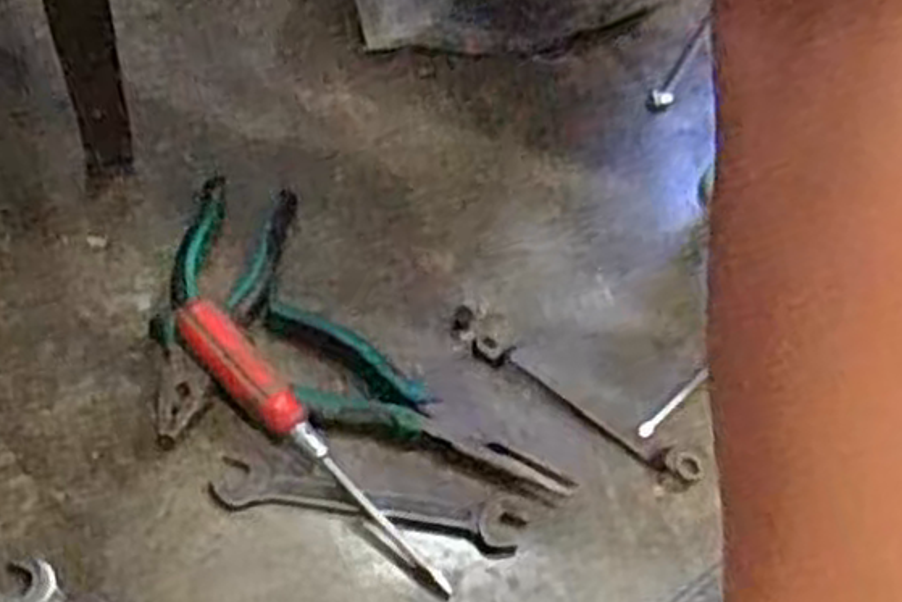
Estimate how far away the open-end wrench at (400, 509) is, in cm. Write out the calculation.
Edge pixels: (216, 478), (523, 530)
True size across the view ≈ 16.0 cm
Size in the image = √((523 - 216)² + (530 - 478)²) = 311 px
Focal length ≈ 1210 px
Distance from the camera = focal length · true size / size in the image = 1210 · 16.0 / 311 = 62.3 cm
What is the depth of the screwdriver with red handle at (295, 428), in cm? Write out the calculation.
Edge pixels: (181, 305), (452, 597)
True size across the view ≈ 20.6 cm
Size in the image = √((452 - 181)² + (597 - 305)²) = 398 px
Distance from the camera = focal length · true size / size in the image = 1210 · 20.6 / 398 = 62.6 cm
